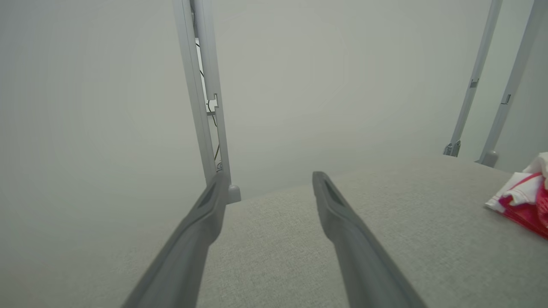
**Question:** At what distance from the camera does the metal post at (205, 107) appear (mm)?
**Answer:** 520

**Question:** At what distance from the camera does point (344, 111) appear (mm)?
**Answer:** 677

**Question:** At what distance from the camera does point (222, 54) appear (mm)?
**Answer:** 492

